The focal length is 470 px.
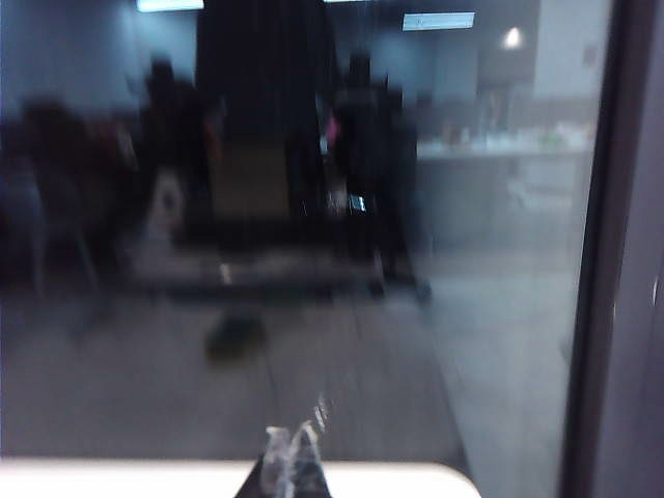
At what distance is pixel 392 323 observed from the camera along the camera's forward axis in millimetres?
505

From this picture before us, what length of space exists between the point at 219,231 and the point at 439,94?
0.250 meters

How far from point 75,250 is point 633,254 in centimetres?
52.7

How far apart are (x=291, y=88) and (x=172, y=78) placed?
4.20 inches

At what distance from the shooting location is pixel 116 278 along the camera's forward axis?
481mm

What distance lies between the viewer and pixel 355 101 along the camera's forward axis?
441mm

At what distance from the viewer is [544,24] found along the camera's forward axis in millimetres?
424

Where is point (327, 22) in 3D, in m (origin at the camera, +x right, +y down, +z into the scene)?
(-0.009, -0.200, 0.420)

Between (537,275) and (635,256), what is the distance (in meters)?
0.094

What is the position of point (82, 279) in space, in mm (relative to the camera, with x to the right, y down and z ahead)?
(-259, 32, 481)

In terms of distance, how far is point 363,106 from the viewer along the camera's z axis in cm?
44.2

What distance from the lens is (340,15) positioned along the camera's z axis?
0.419 meters

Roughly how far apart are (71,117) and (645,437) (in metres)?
0.628

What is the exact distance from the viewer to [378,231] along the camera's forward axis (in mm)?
477

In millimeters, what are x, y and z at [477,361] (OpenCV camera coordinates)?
(154, 125, 520)

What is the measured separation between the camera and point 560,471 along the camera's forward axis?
55.4 centimetres

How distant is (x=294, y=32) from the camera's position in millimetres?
422

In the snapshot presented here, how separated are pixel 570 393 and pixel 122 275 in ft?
1.628
